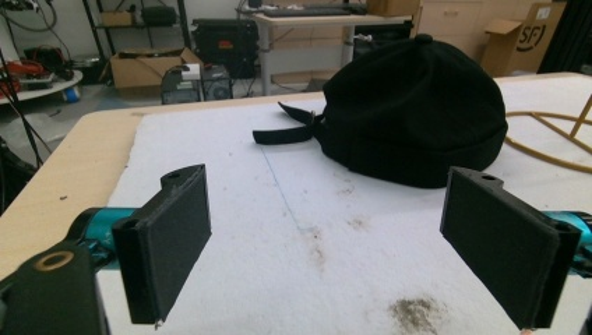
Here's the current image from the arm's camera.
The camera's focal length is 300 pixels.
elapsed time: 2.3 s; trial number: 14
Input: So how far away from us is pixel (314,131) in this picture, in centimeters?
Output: 33.5 centimetres.
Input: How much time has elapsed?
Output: The elapsed time is 2.3 seconds.
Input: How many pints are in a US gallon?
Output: 8 pints
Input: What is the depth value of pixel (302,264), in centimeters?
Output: 19.1 centimetres.
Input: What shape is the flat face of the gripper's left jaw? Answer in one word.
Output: Rectangular
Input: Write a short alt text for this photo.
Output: A black cap with a strap sits on a white-covered table in front of two open gripper jaws.
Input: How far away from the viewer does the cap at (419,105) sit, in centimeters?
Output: 25.1 centimetres.
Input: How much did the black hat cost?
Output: I can't tell the hat's price from the photo.
